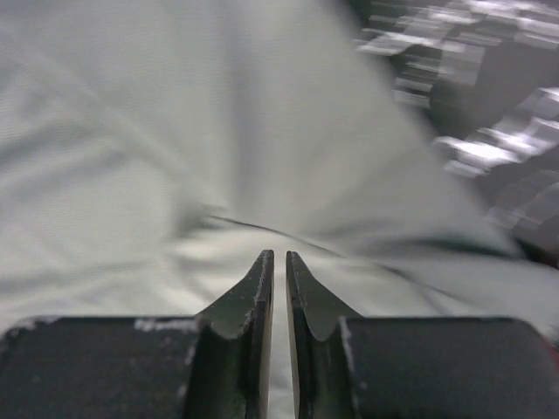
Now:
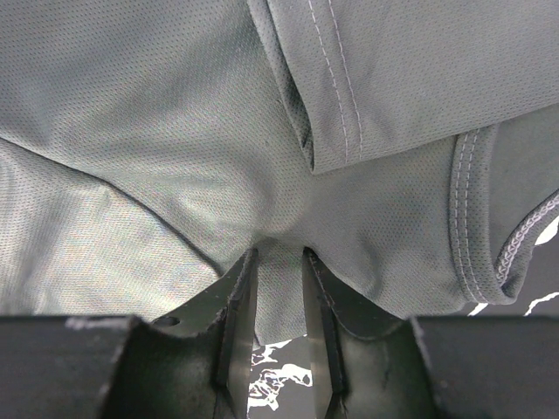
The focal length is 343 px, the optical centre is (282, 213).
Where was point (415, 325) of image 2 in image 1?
on the gripper
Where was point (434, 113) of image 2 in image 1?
hidden
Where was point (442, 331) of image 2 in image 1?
on the gripper
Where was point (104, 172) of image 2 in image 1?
hidden
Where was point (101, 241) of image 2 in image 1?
hidden
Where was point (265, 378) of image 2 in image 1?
out of view
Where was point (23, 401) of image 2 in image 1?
on the gripper
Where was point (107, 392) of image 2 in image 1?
on the gripper
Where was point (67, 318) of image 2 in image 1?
on the gripper
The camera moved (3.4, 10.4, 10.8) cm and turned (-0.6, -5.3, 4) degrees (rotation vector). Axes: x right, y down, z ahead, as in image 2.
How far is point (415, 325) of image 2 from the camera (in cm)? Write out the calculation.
In image 1: it moves with the camera, so can't triangulate
Depth ≈ 3.4 cm
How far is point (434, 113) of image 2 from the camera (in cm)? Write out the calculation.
In image 1: hidden, so can't triangulate
Depth ≈ 12.0 cm
